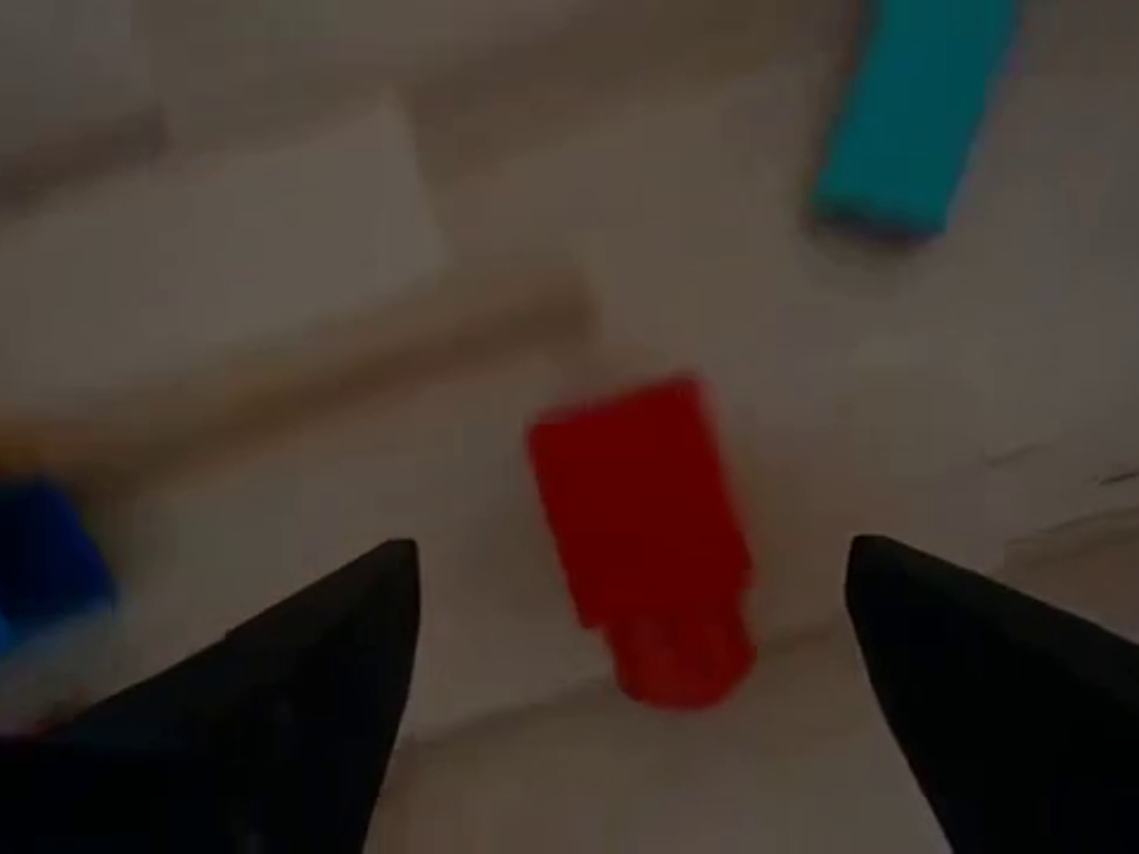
### Is the small red block located at (x=637, y=544)'s width under 0.02 metres?
No

### Quick question, how long is the small red block located at (x=637, y=544)? Give it in meters.
0.058 metres

